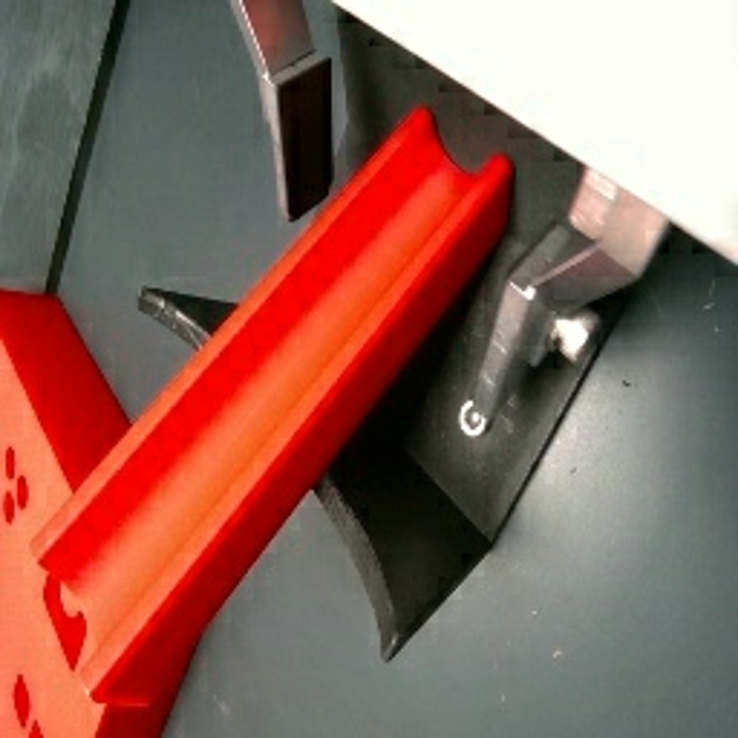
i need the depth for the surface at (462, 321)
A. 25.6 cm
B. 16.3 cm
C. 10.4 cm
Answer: B.
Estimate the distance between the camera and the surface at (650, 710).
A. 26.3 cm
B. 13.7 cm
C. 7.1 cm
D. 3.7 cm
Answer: B.
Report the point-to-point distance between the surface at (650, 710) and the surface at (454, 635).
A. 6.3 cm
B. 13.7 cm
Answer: A.
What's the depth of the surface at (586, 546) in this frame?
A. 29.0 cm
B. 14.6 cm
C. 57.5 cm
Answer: B.
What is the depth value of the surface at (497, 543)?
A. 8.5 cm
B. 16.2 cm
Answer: B.
